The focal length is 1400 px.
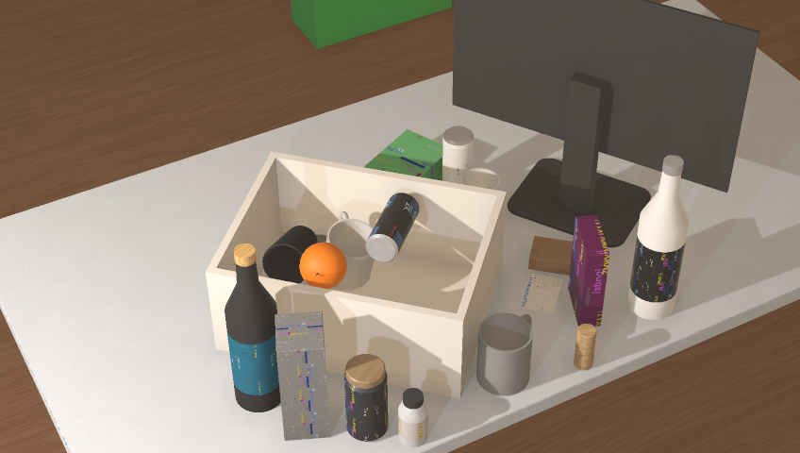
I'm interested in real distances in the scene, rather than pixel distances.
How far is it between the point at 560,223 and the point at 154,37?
231.0 cm

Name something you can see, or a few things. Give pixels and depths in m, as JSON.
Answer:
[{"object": "bottle", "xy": [252, 336], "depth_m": 2.017}]

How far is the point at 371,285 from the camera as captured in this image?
2.329 metres

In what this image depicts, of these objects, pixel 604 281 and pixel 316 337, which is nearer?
pixel 316 337

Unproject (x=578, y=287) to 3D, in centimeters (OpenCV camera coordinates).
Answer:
(28.5, 9.7, 223.1)

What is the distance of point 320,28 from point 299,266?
2145mm

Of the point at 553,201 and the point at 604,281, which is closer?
the point at 604,281

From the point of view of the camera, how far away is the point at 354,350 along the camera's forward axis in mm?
2140

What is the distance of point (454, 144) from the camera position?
7.885ft

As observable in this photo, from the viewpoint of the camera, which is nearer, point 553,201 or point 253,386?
point 253,386

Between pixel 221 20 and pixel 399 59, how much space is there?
612 millimetres

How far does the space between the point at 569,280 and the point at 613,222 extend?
0.600ft

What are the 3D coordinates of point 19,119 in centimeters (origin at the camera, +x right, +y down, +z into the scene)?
(-111.3, -31.3, 408.9)

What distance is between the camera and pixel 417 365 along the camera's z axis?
2123mm

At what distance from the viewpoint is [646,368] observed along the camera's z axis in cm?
334.7

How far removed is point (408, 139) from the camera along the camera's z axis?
99.44 inches

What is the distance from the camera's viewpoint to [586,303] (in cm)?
222.1

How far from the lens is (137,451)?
207.3cm
